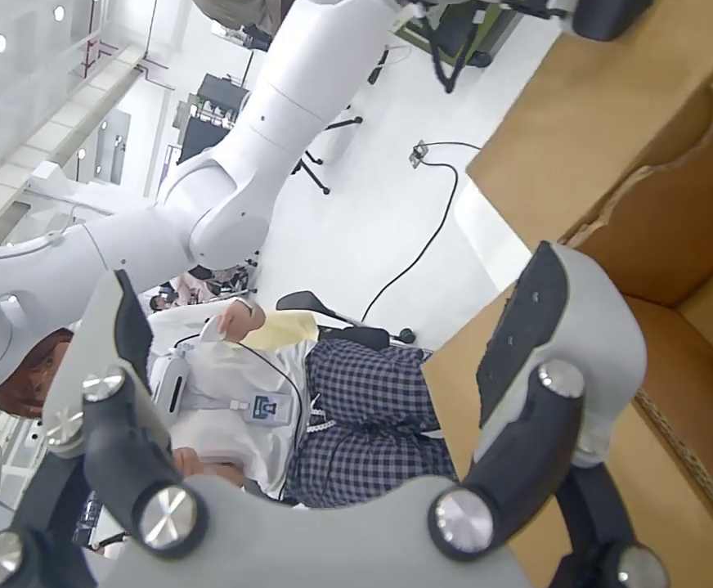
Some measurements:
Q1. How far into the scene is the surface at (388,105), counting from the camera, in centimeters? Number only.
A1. 238

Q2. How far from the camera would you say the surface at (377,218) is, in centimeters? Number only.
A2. 216

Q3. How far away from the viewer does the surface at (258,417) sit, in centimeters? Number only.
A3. 91

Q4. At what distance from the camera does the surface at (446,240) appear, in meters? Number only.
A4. 1.61

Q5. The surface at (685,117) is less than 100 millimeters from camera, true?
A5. No.

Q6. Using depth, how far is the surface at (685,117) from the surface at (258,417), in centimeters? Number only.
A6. 91

